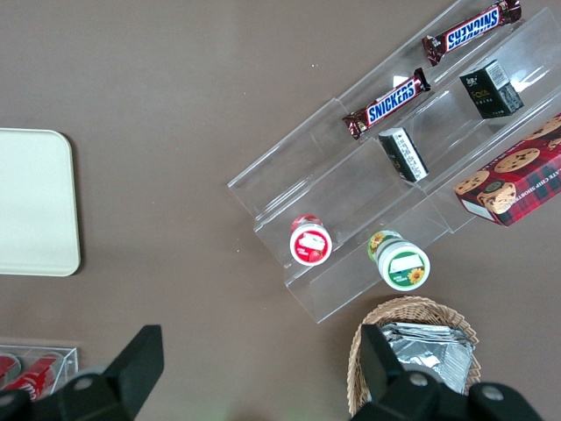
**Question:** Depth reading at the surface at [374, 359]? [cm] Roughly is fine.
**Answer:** Roughly 12 centimeters

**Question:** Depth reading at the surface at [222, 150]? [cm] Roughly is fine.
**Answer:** Roughly 58 centimeters

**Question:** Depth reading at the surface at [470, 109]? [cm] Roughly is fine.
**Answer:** Roughly 56 centimeters

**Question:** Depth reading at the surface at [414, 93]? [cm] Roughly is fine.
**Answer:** Roughly 49 centimeters

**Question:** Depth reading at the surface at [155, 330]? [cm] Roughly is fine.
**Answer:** Roughly 13 centimeters

